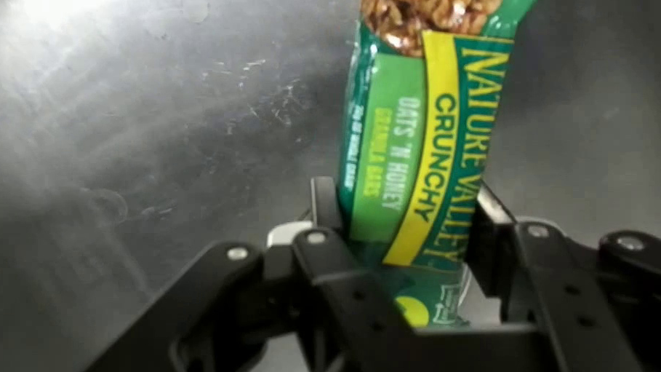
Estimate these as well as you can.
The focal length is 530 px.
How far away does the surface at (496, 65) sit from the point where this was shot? 13.3 cm
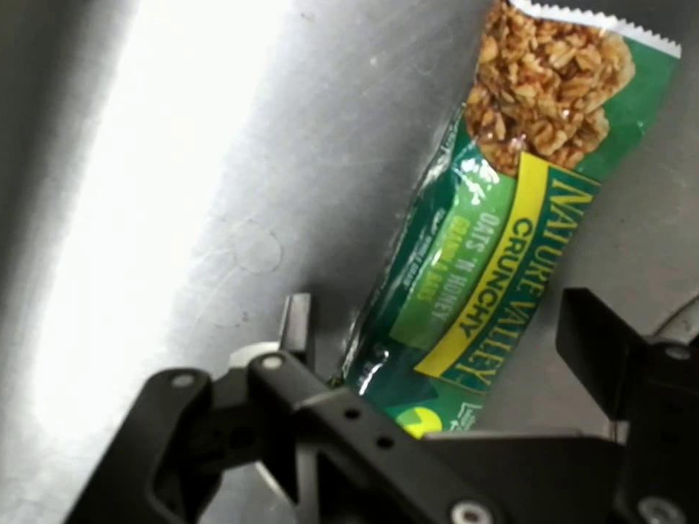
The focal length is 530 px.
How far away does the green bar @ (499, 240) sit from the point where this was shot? 13.9 cm
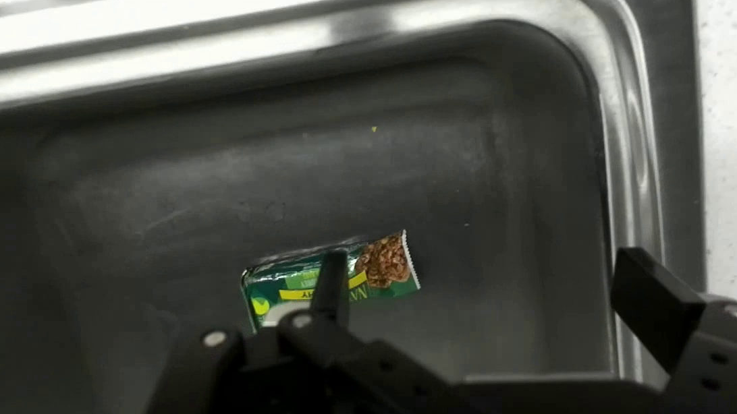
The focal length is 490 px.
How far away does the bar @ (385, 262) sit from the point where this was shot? 37.6 cm
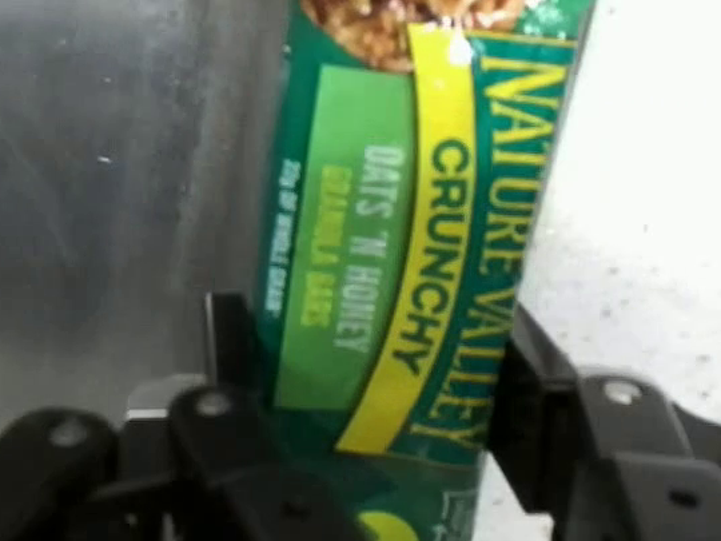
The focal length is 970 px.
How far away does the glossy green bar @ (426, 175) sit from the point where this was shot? 13.8 cm
